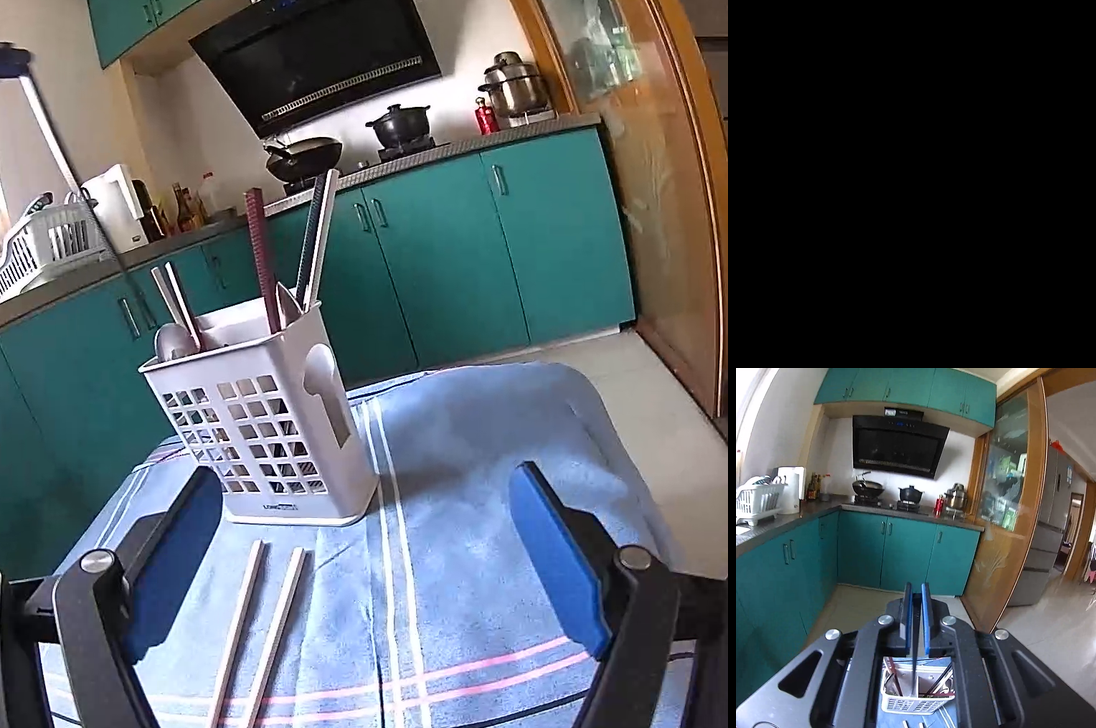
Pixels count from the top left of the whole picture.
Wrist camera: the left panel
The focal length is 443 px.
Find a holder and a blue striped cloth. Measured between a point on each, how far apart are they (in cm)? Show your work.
Holder: pixel (260, 420), depth ≈ 29.3 cm
Blue striped cloth: pixel (484, 463), depth ≈ 32.4 cm
Gap in the image plane ≈ 16.6 cm
Depth gap = 32.4 - 29.3 = 3.1 cm
Straight-line distance = √(gap in the image plane² + depth gap²) = √(16.6² + 3.1²) = 16.9 cm
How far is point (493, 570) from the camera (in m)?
0.231
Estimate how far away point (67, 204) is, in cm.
80.5
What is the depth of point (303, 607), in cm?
25.0
